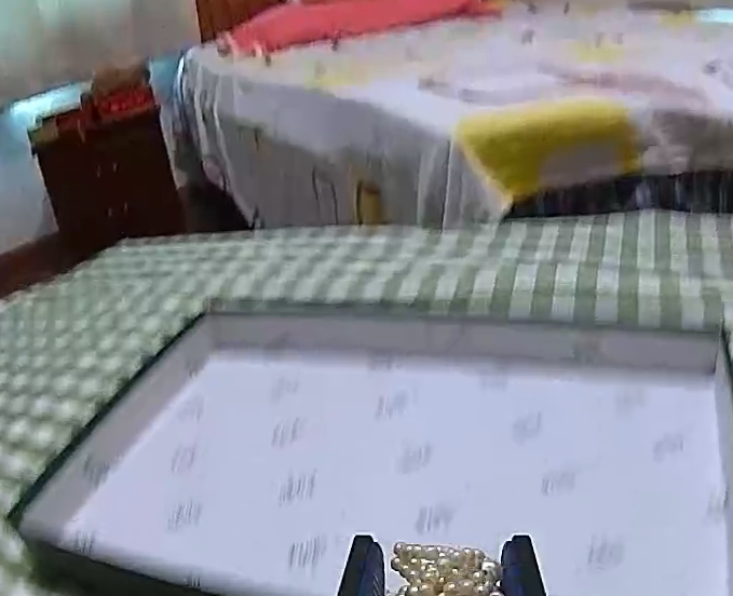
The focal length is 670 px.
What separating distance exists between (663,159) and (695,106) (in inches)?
4.55

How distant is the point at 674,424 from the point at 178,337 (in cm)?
30.5

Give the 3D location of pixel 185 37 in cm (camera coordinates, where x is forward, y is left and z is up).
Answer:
(234.0, 70.1, 100.2)

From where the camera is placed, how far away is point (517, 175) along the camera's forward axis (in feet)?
2.22

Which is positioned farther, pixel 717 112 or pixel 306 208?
pixel 306 208

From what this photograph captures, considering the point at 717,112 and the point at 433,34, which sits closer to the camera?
the point at 717,112

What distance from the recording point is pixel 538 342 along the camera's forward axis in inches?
14.63

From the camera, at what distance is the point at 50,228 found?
2477mm

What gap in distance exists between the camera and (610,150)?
698mm

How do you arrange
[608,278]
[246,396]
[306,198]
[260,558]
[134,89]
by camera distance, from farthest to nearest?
1. [134,89]
2. [306,198]
3. [608,278]
4. [246,396]
5. [260,558]

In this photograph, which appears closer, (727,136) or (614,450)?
(614,450)

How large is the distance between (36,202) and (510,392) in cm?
252.7

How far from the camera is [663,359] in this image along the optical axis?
343 millimetres

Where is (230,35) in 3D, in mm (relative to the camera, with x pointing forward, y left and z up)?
(2292, 514, 975)

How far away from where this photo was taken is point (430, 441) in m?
0.34

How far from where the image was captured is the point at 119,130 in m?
2.13

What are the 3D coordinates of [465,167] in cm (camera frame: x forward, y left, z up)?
(65.1, -9.6, 13.1)

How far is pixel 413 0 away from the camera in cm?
222.0

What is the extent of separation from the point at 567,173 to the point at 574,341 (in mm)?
380

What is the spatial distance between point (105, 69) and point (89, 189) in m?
0.50

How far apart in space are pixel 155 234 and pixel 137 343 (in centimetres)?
192.2

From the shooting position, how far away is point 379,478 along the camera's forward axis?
12.49 inches

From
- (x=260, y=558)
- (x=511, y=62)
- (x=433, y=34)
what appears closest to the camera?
(x=260, y=558)
